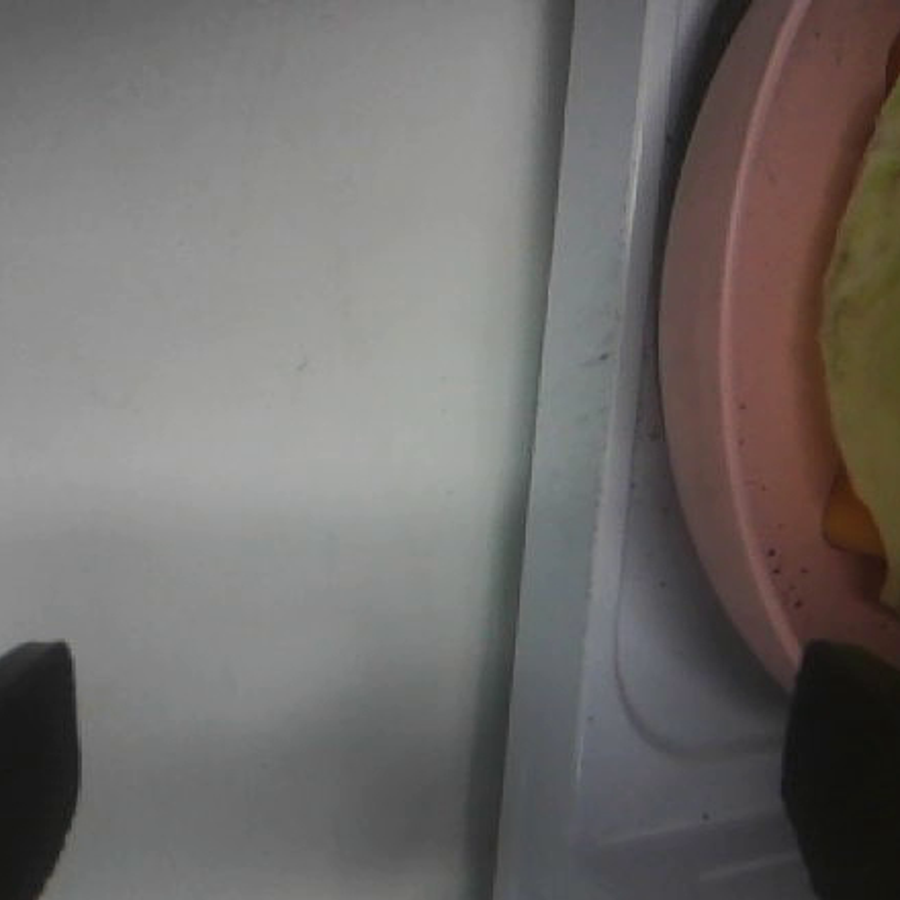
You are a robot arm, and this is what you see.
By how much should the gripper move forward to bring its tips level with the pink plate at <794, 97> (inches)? 5.1in more.
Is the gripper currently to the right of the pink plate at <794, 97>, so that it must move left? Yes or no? no
